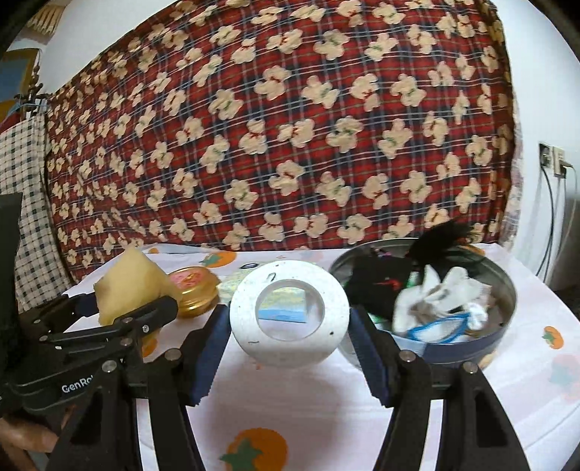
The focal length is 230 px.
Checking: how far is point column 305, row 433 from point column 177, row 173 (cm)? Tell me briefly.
Measured in 3D, the distance from point column 305, row 433 to point column 177, row 173 is 56.3 cm.
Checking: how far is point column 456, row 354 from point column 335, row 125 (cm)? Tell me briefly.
Measured in 3D, the distance from point column 456, row 354 to point column 335, row 125 is 41.7 cm.
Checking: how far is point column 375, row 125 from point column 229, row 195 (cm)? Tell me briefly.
Measured in 3D, the distance from point column 375, row 125 to point column 229, row 195 is 34.7 cm.
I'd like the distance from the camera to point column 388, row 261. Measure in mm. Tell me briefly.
Measured from the camera, point column 388, row 261 is 300 mm away.
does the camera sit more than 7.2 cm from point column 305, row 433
yes
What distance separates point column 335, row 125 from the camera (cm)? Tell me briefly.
The camera is separated from point column 335, row 125 by 41.0 cm.
